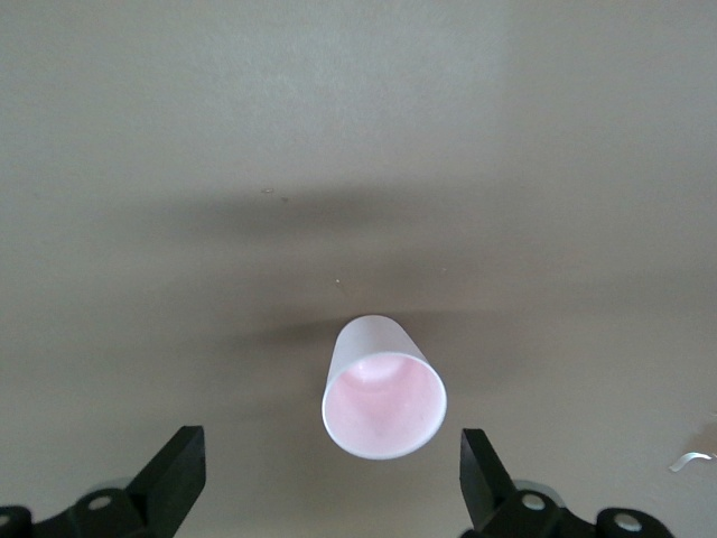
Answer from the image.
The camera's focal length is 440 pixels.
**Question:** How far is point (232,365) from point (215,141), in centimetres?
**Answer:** ~16.8 centimetres

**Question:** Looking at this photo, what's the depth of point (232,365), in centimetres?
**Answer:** ~34.0 centimetres

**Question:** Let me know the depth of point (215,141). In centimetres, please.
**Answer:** ~28.7 centimetres

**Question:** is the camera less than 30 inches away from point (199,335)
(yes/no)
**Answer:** yes

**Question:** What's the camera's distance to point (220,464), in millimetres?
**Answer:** ~368 millimetres

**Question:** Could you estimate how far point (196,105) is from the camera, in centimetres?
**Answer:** ~27.9 centimetres

